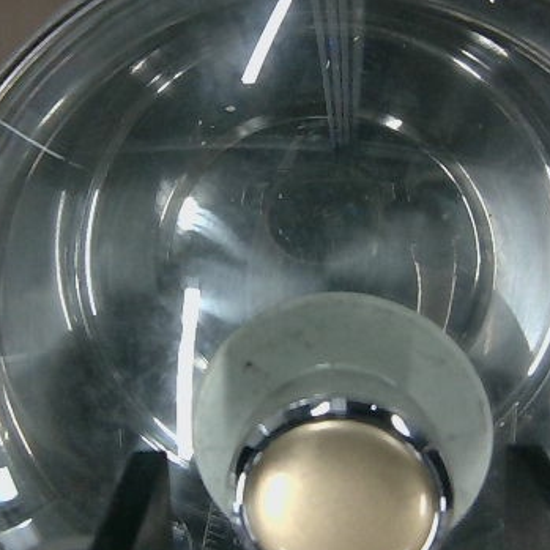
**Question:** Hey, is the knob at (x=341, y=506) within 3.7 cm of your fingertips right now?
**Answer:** Yes.

